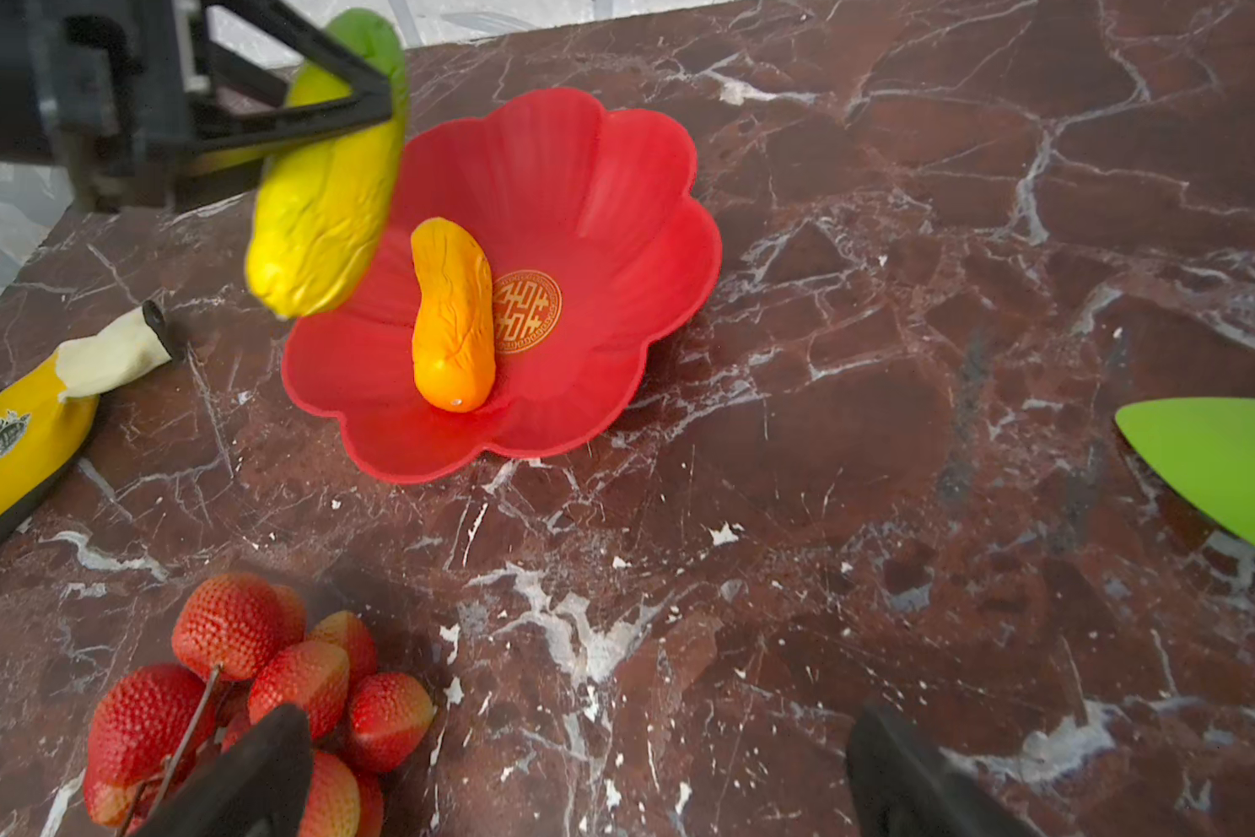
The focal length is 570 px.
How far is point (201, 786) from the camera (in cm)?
7.4
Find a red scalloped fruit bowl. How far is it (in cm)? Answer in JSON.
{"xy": [562, 180], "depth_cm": 37.7}
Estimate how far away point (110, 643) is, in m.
0.334
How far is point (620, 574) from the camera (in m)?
0.270
